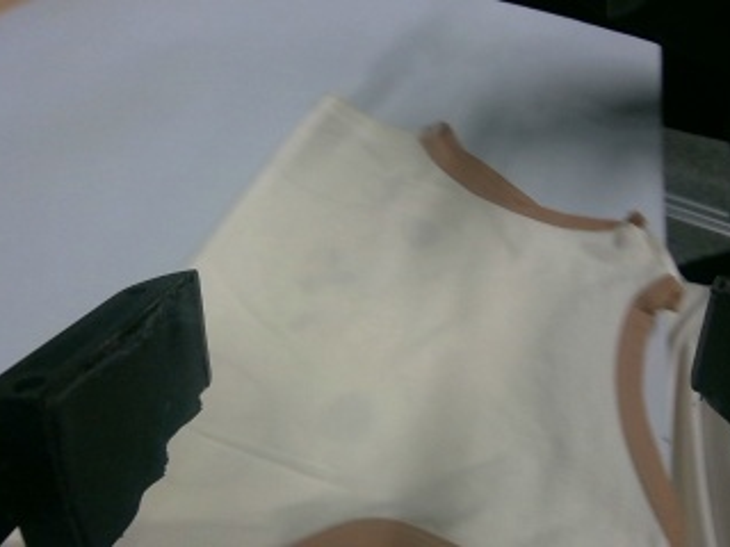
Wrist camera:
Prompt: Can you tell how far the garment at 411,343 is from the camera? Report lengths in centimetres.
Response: That's 22.5 centimetres.

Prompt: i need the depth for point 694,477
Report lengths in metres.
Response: Estimated at 0.221 metres.

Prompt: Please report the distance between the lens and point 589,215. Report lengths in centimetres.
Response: I'd say 28.6 centimetres.

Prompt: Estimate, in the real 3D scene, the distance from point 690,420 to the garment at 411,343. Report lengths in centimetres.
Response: The distance is about 15.4 centimetres.

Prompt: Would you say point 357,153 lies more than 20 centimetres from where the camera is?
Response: Yes

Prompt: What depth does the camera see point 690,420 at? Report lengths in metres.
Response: Around 0.242 metres.

